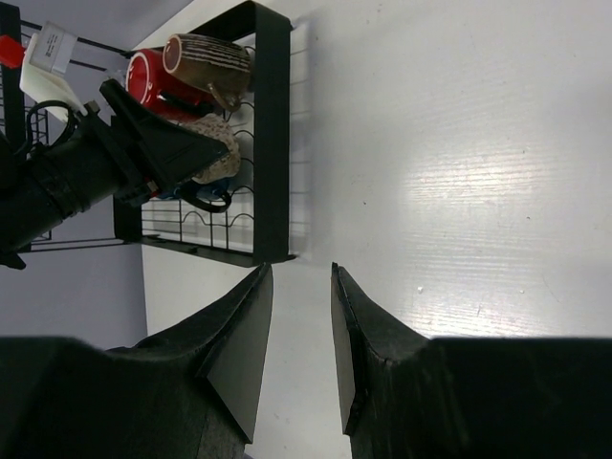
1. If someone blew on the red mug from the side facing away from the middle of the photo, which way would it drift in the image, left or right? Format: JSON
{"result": "right"}
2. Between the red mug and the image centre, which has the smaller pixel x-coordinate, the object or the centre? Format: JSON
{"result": "the object"}
